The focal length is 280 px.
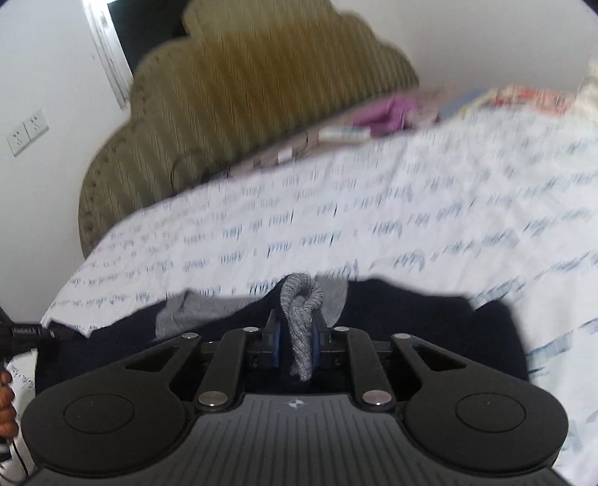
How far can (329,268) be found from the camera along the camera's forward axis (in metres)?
0.276

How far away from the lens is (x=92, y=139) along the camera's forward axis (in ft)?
2.373

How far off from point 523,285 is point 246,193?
474 mm

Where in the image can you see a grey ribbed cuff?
(301, 318)

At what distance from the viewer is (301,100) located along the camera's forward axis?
1.114 meters

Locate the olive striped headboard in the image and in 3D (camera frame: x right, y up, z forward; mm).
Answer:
(243,94), at (-210, 614, 958)

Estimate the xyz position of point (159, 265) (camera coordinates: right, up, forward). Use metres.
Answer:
(-0.220, -0.023, 0.411)

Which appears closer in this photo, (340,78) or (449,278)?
(449,278)

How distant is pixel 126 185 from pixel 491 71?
2.006m

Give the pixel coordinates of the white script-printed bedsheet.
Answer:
(336,209)

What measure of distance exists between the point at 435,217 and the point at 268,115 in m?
0.965

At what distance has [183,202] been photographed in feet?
2.025

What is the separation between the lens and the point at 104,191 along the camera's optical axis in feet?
2.520

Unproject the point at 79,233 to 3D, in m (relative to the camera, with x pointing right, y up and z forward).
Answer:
(-0.768, 0.064, 0.765)

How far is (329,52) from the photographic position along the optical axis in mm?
1117

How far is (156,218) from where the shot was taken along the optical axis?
0.616m

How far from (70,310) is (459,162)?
0.728 meters

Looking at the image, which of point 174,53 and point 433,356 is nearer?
point 433,356

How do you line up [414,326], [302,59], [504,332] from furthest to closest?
[302,59]
[414,326]
[504,332]

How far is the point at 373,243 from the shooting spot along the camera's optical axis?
0.284 meters
